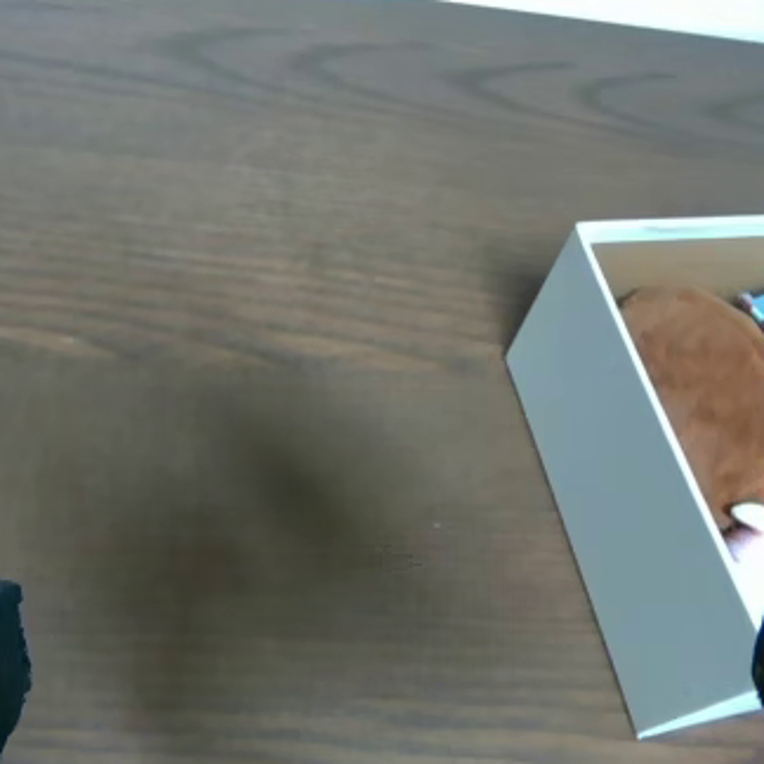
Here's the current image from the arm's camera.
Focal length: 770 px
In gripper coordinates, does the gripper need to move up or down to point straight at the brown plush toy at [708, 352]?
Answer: down
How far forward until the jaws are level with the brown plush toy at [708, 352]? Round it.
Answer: 22 centimetres
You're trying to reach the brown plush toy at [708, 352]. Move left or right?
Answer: right
